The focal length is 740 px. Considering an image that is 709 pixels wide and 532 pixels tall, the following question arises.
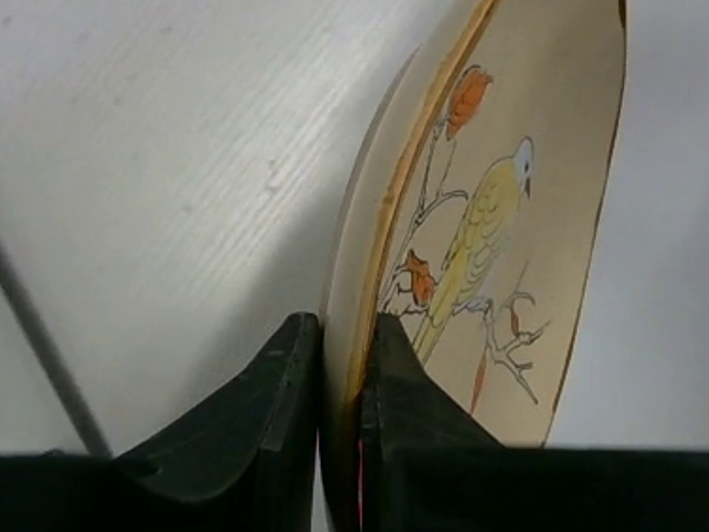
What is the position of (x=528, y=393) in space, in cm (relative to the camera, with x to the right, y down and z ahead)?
(6.0, 4.3, 25.2)

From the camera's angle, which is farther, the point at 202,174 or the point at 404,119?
the point at 202,174

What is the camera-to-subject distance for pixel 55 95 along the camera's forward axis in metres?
0.344

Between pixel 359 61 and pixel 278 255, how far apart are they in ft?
0.354

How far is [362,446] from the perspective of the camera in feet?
0.295

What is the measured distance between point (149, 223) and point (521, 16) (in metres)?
0.223

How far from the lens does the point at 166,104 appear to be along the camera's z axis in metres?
0.354

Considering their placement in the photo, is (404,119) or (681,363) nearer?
(404,119)

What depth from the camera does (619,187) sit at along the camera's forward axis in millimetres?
401

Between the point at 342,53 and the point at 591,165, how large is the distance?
16.5 cm

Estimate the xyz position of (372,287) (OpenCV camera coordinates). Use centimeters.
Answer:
(0.3, 0.3, 11.7)

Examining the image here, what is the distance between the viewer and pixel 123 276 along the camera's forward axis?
34.7 cm

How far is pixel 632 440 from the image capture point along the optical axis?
395mm

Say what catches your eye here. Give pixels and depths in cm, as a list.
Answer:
- cream floral plate (517, 191): 21.3 cm

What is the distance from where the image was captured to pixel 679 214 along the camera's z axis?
0.407 m

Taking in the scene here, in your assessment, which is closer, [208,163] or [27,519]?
[27,519]

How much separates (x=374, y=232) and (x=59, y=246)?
0.864 ft

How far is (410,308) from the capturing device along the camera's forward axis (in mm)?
166
